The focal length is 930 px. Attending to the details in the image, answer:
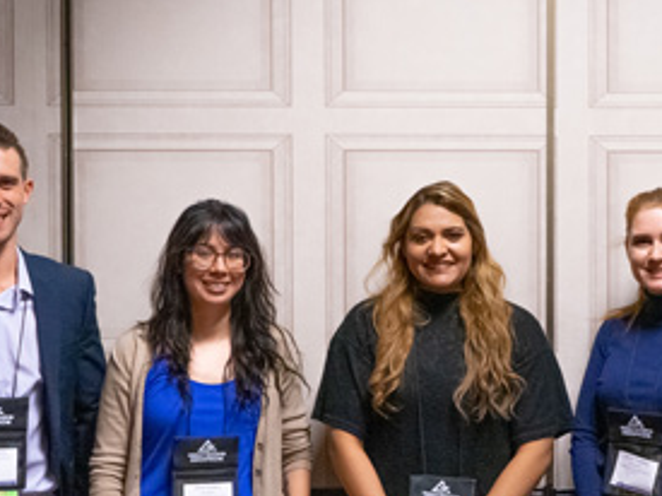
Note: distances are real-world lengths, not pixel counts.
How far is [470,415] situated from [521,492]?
232 millimetres

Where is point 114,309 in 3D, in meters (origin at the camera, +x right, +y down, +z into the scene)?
(-0.65, 0.19, 2.91)

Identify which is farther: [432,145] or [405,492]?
[432,145]

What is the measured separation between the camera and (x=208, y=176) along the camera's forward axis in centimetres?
290

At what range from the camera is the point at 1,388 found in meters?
2.38

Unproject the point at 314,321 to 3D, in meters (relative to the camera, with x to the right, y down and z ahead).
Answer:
(-0.05, 0.22, 2.83)

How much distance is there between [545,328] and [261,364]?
918 mm

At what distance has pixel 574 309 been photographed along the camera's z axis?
2.75 meters

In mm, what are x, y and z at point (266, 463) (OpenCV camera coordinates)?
(-158, 534, 2315)

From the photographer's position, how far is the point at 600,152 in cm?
275

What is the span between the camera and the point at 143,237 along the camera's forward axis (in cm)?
290

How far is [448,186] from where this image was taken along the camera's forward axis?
2.42 metres

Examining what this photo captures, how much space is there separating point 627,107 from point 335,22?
924mm

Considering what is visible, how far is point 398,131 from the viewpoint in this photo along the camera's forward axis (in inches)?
112

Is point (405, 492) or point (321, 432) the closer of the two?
point (405, 492)

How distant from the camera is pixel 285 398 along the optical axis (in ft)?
7.86

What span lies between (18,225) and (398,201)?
1071mm

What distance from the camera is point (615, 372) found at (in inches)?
92.6

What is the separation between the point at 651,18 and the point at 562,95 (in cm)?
37

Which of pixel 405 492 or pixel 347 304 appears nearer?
pixel 405 492

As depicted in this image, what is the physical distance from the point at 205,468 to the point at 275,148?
1.05 m
